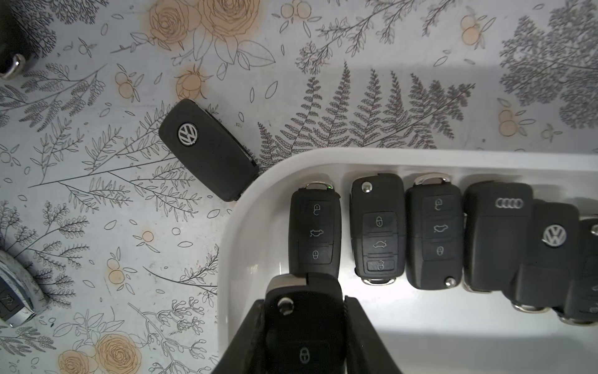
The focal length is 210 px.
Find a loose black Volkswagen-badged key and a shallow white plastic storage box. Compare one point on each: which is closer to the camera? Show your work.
Loose black Volkswagen-badged key: at (207, 152), depth ≈ 13.1 cm
Shallow white plastic storage box: at (231, 246), depth ≈ 8.6 cm
Depths: 8.6 < 13.1
Closer: shallow white plastic storage box
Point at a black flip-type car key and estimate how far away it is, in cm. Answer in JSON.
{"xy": [302, 343], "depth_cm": 7.7}
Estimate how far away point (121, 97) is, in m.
0.146
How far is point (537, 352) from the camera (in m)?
0.152
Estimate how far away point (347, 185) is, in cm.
14.5
